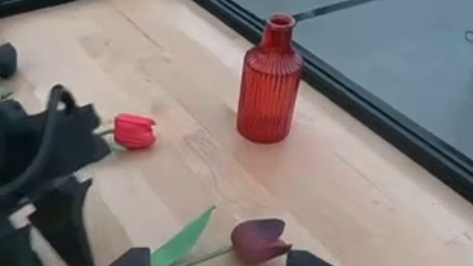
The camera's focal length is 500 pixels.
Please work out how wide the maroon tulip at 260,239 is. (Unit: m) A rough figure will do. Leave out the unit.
0.04
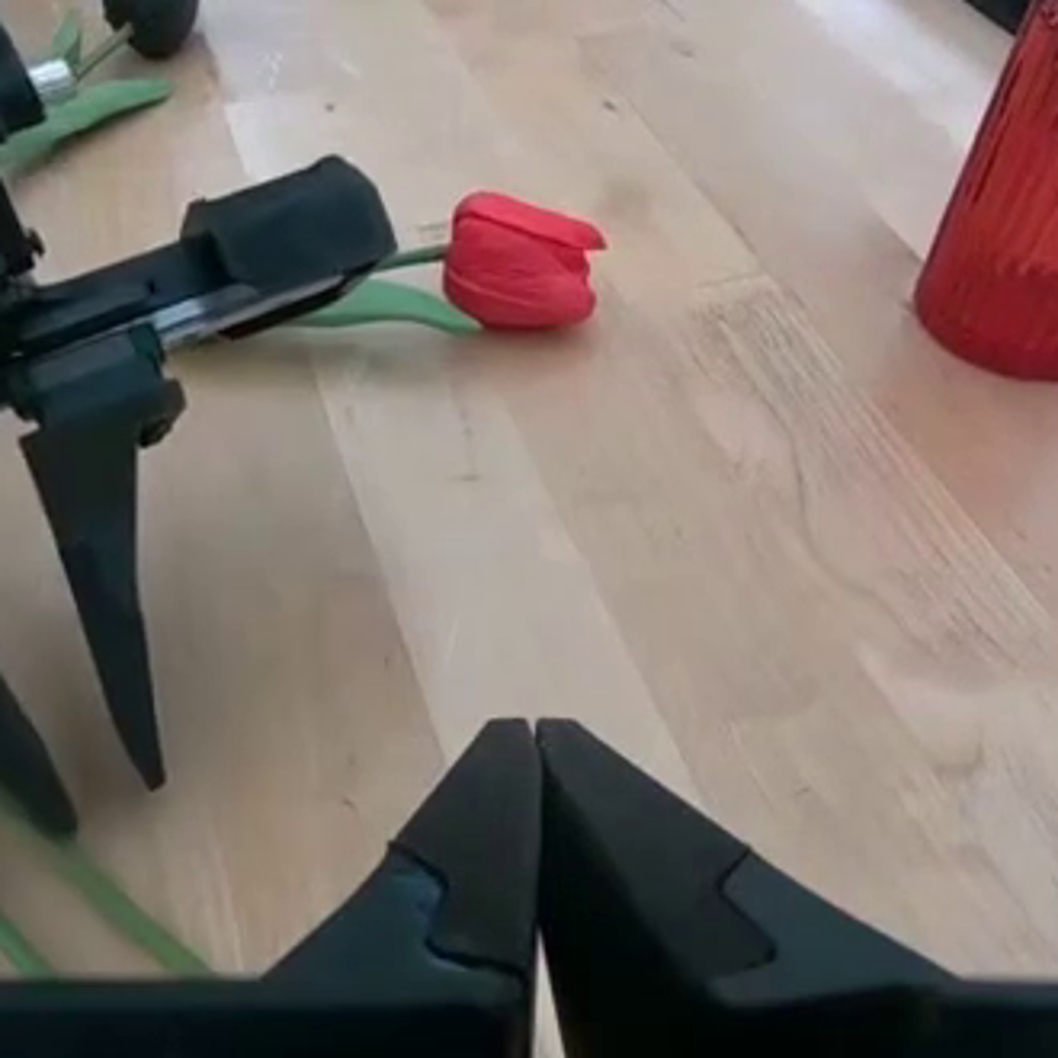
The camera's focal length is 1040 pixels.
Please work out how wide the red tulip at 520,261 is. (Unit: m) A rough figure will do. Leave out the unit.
0.04
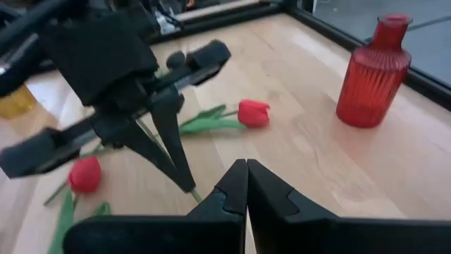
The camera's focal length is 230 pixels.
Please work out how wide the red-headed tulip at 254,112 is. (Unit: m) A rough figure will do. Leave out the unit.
0.04
